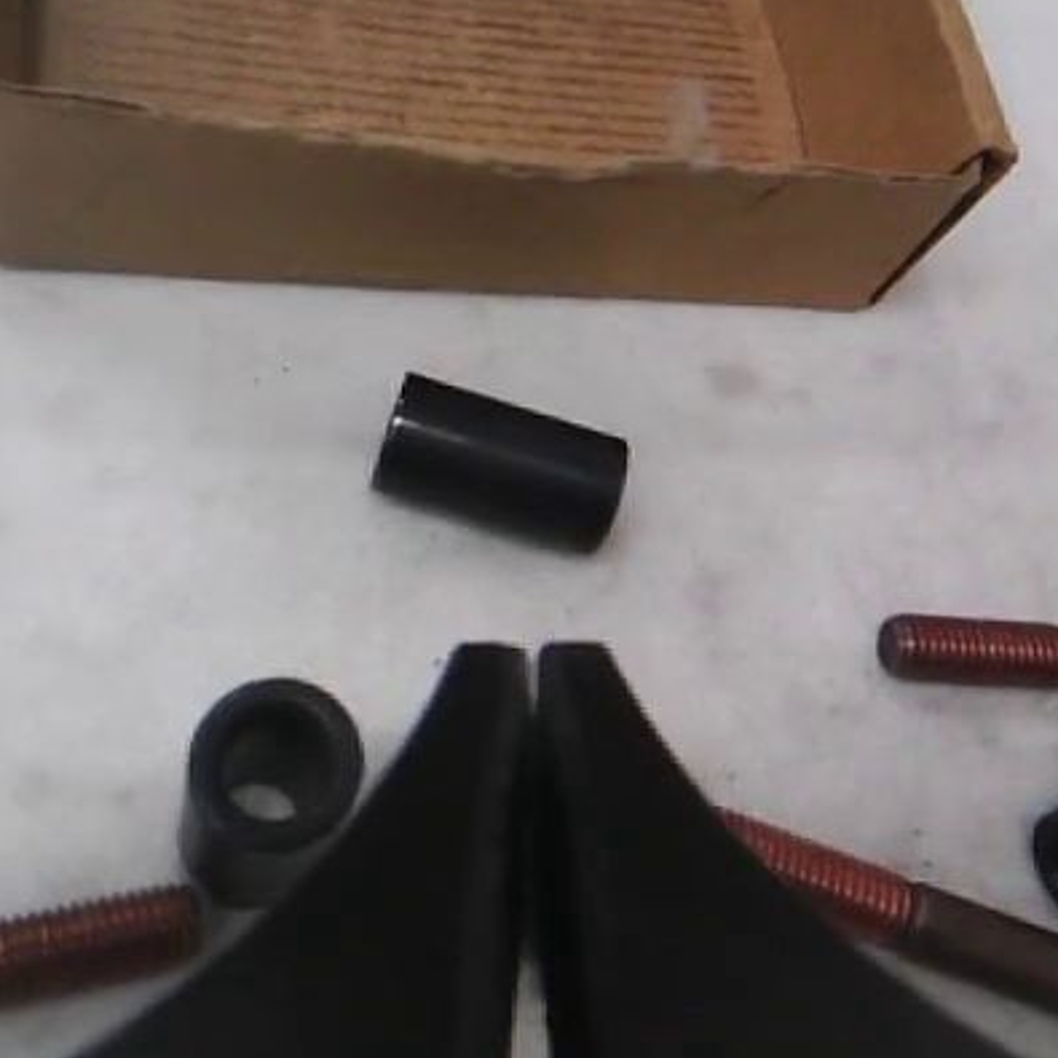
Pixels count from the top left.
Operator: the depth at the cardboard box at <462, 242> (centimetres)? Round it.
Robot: around 20 cm
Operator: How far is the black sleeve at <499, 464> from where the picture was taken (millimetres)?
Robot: around 180 mm
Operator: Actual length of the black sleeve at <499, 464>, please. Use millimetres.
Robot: around 34 mm
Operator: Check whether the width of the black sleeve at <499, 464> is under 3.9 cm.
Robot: yes
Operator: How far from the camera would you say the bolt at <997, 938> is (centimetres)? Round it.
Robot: around 17 cm
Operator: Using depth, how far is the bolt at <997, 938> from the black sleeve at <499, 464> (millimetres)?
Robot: around 86 mm
